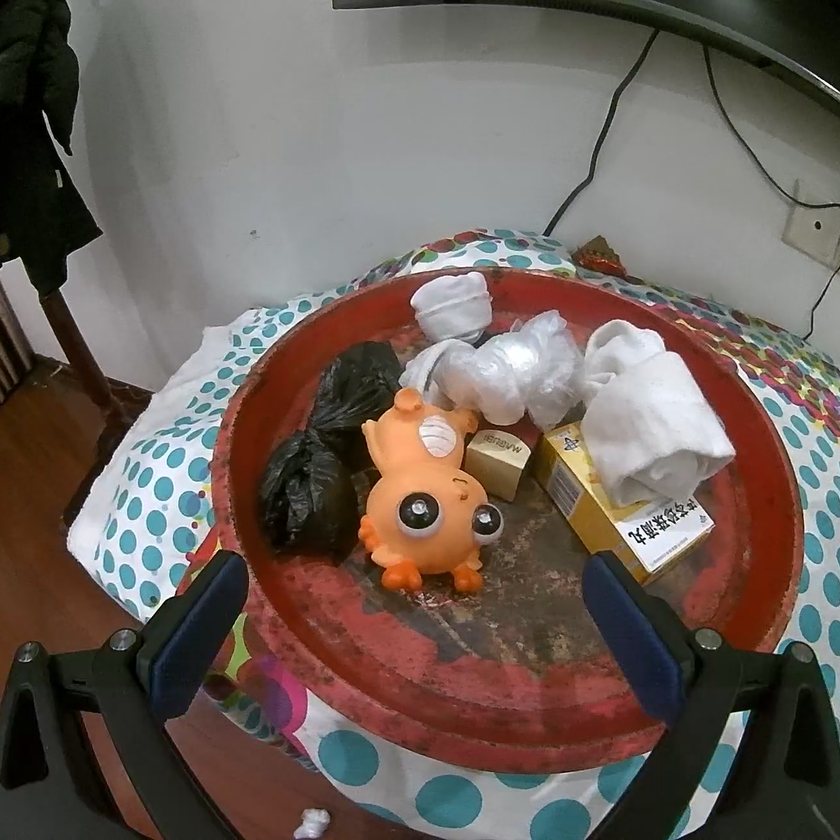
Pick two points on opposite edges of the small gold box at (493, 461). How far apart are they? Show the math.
Real span ~ 2.8 cm
Endpoints: (466, 451), (522, 472)
Apparent span = sqrt((522 - 466)**2 + (472 - 451)**2) = 60 px
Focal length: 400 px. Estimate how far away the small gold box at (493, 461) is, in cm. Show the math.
Depth = focal length * real span / apparent span = 400 * 2.8 / 60 = 18.7 cm
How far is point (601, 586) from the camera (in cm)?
9.1
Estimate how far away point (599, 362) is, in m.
0.17
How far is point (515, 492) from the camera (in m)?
0.19
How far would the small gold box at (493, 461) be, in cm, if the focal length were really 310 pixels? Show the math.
Depth = focal length * real span / apparent span = 310 * 2.8 / 60 = 14.5 cm
